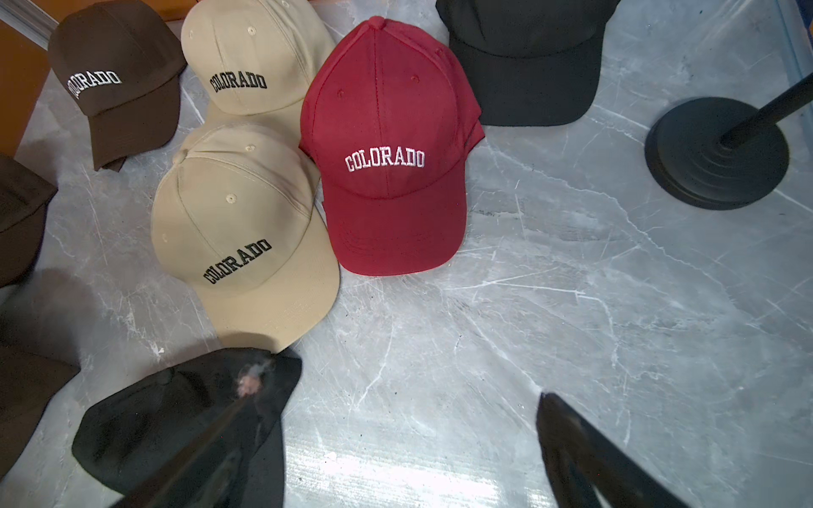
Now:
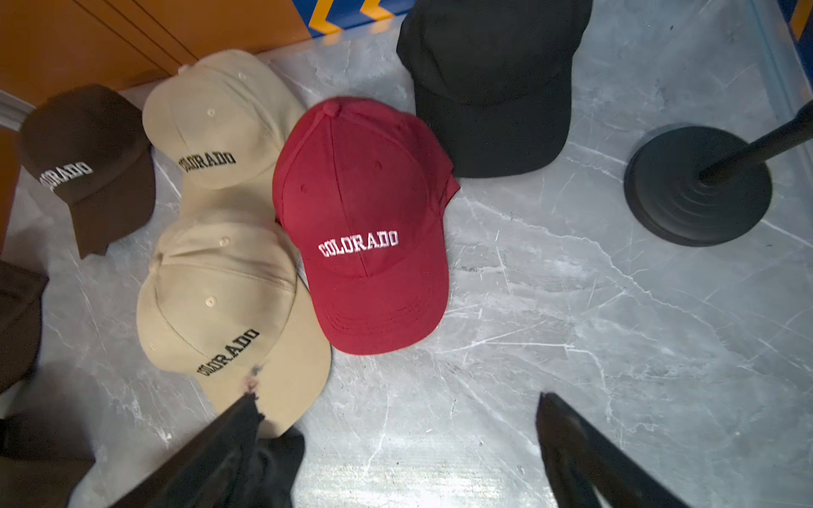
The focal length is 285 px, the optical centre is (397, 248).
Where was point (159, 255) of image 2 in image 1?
[184, 151]
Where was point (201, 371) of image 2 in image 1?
[208, 275]
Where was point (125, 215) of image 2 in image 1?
[146, 131]
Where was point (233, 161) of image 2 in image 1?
[264, 86]
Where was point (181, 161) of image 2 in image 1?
[213, 79]
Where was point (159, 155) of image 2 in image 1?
[188, 79]
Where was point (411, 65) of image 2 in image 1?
[449, 16]
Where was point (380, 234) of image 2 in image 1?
[408, 151]
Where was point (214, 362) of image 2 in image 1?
[224, 265]
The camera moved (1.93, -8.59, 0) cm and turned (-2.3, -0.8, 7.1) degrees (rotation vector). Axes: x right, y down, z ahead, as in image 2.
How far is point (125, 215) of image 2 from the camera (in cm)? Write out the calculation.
Same point in image 1: (146, 131)
Lens distortion: small, but non-square pixels can throw off triangulation
Estimated depth ≈ 42.5 cm
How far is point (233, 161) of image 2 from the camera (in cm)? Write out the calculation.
Same point in image 1: (264, 86)
Lens distortion: small, but non-square pixels can throw off triangulation
Estimated depth ≈ 37.1 cm
